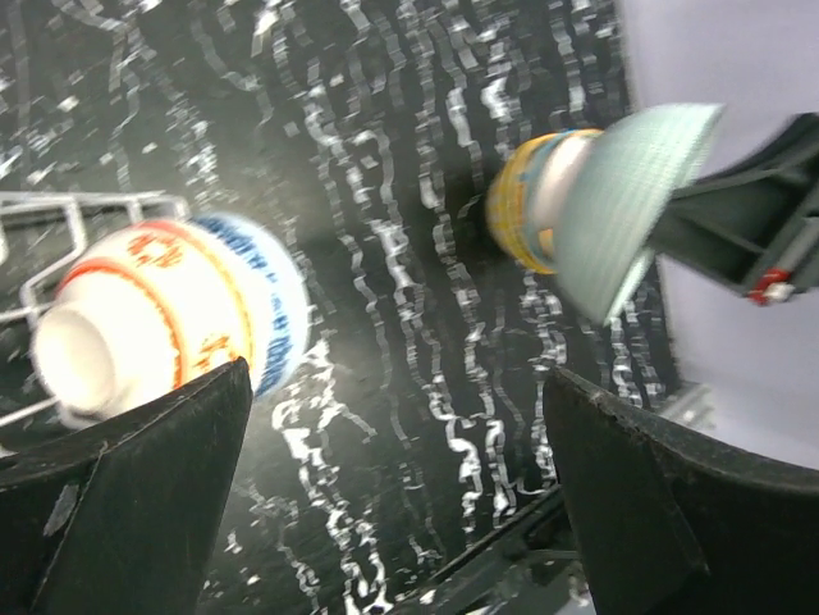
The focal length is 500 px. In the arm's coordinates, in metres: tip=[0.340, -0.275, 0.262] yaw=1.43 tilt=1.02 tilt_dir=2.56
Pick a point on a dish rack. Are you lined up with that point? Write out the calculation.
Dish rack: at (69, 210)
Going straight down, the gripper lands at: (260, 349)
Gap right in the image ~ -0.078 m
Gap up in the image ~ 0.080 m
Image right, in the arm's axes = (cos(yaw), sin(yaw)) = (cos(1.43), sin(1.43)) = (0.140, 0.990)
Image up, in the arm's axes = (-sin(yaw), cos(yaw)) = (-0.990, 0.140)
Move = gap right * image right + gap up * image up = -0.078 * (0.140, 0.990) + 0.080 * (-0.990, 0.140) = (-0.090, -0.066) m
Target = tip + move = (0.340, -0.275) + (-0.090, -0.066) = (0.250, -0.341) m
Length of the move = sqrt((-0.090)**2 + (-0.066)**2) = 0.112 m
Lined up (within 0.02 m)? 0.112 >= 0.02, so no
